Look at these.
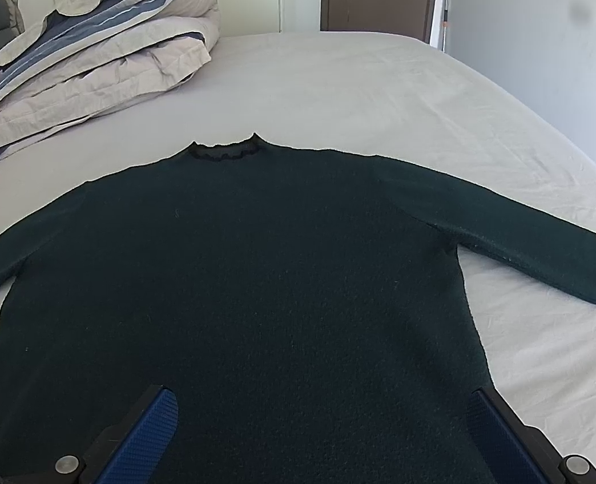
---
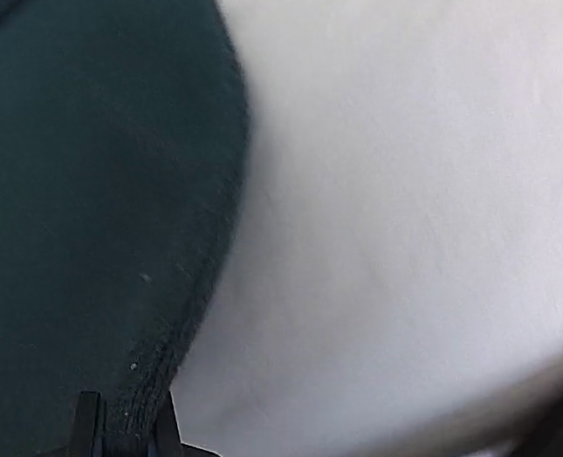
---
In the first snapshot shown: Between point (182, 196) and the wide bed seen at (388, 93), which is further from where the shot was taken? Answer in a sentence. The wide bed seen at (388, 93), it's more distant.
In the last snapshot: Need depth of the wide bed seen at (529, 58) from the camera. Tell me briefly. Estimated at 14.7 centimetres.
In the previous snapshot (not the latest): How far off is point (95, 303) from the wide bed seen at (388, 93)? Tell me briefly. About 65.5 centimetres, straight-line.
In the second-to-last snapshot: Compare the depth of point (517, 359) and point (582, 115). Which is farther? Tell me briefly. Probably point (582, 115).
